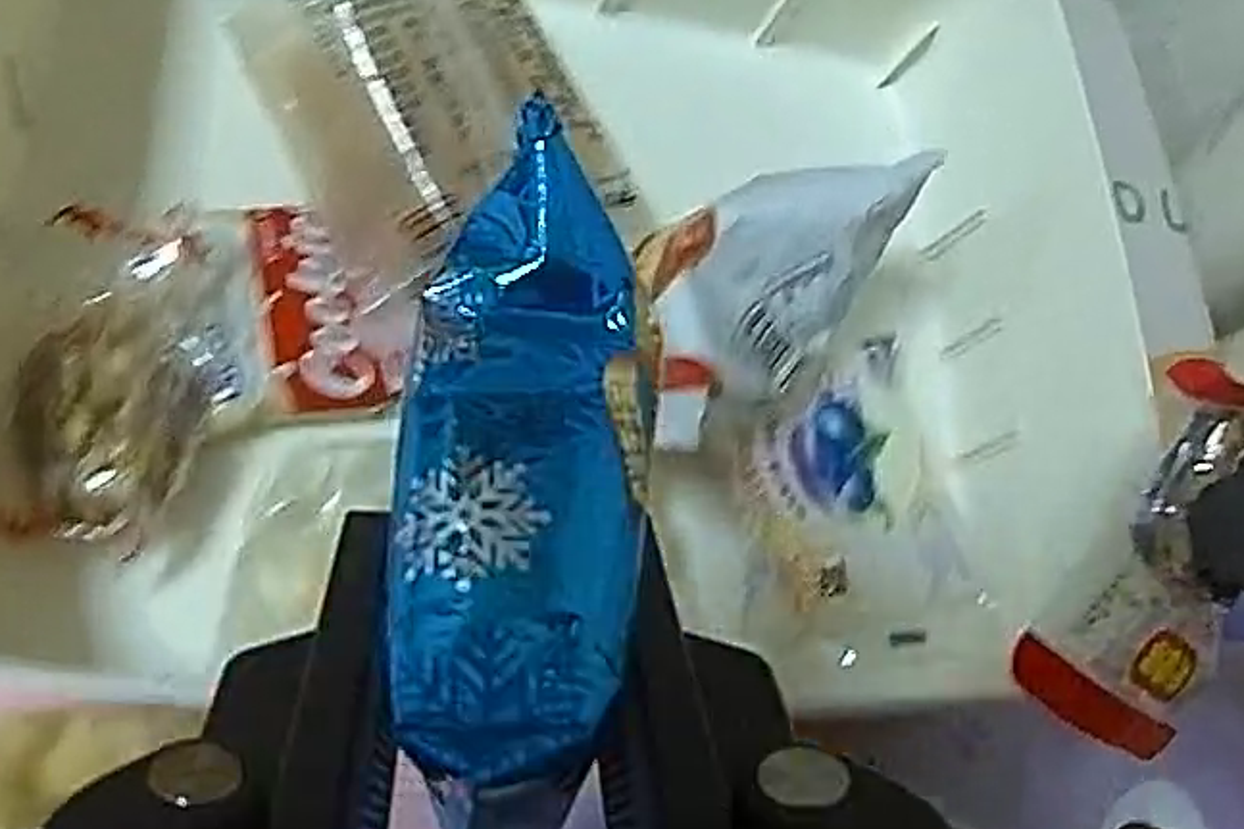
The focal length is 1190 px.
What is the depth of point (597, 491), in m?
0.095
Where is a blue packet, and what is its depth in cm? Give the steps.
Location: (531, 395)
Endpoints: (392, 521), (641, 545)
Size in pixels = √((641 − 392)² + (545 − 521)²) = 250 px
Real size ≈ 2.0 cm
Distance from the camera = focal length × real size / size in pixels = 1190 × 2.0 / 250 = 9.5 cm
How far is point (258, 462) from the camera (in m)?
0.299
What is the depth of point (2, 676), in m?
0.189
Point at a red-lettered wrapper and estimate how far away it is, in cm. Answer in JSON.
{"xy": [1118, 674], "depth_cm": 20.2}
